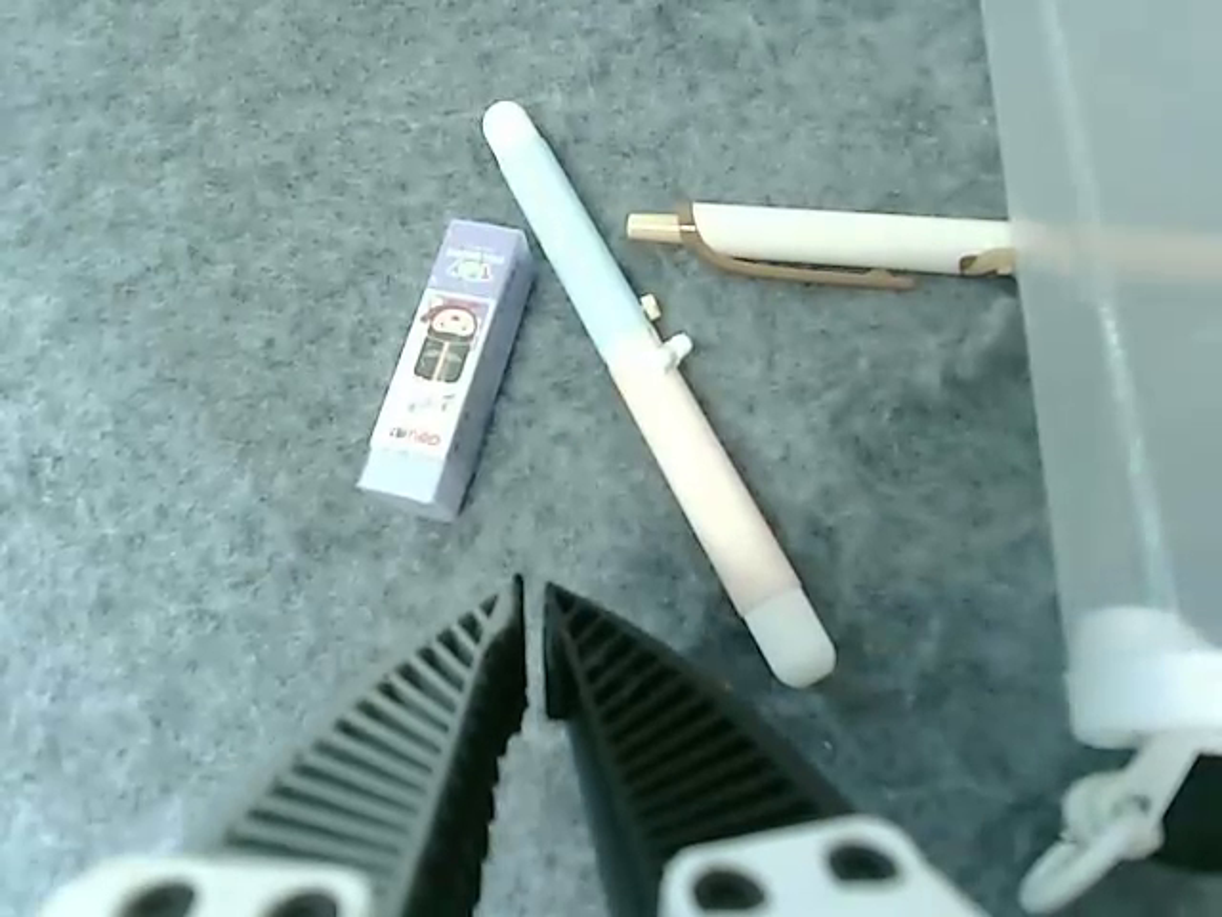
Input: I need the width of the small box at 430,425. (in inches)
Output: 0.7
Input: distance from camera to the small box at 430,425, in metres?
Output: 0.160
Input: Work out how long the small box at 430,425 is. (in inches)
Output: 2.2
